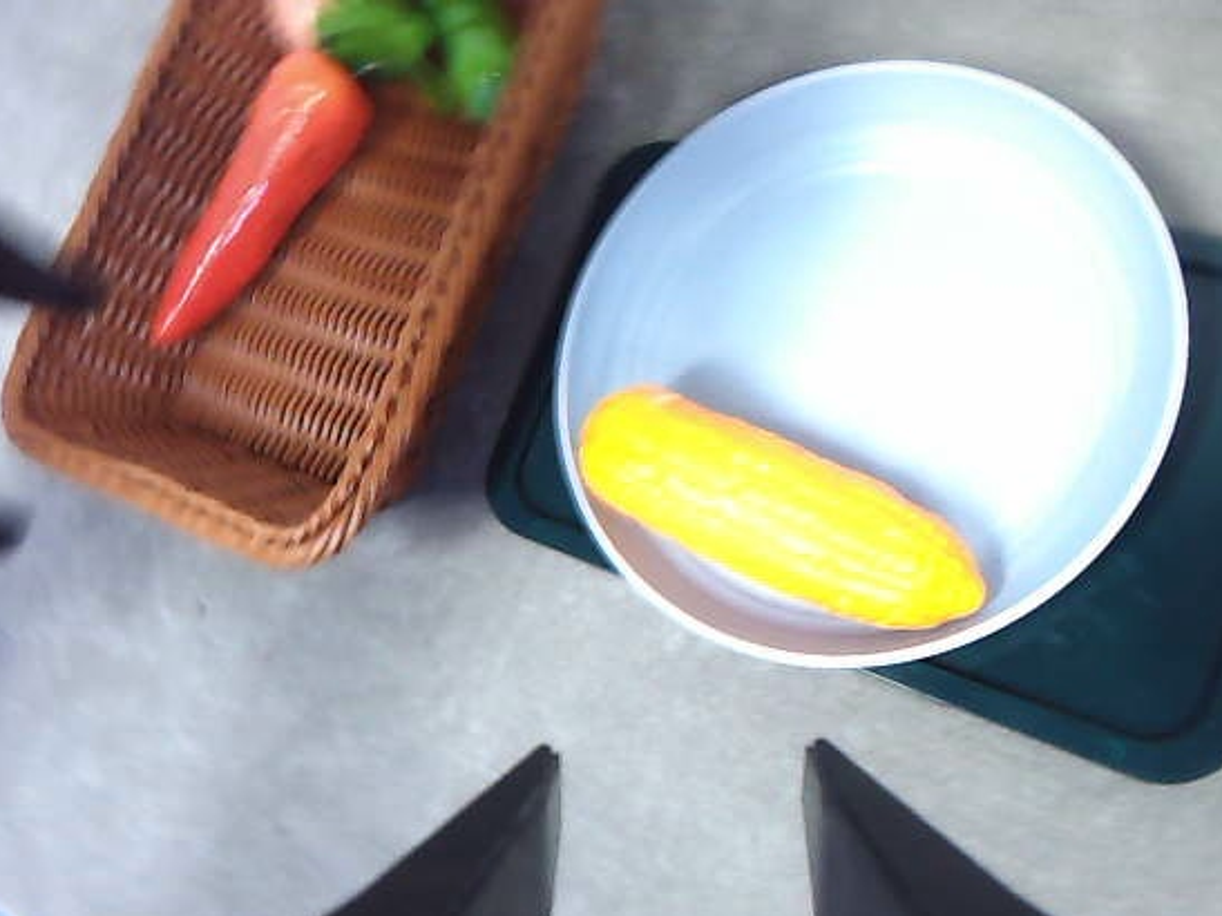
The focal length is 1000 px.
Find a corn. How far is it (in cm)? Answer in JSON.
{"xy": [807, 526], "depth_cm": 29.6}
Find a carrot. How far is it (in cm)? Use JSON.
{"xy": [311, 112], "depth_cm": 40.0}
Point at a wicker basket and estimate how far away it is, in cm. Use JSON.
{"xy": [266, 434], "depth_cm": 41.7}
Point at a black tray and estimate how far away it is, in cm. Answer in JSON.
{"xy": [1140, 671], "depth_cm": 29.5}
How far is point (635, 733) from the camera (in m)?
0.345
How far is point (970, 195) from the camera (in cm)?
33.9
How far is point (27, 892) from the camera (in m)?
0.420
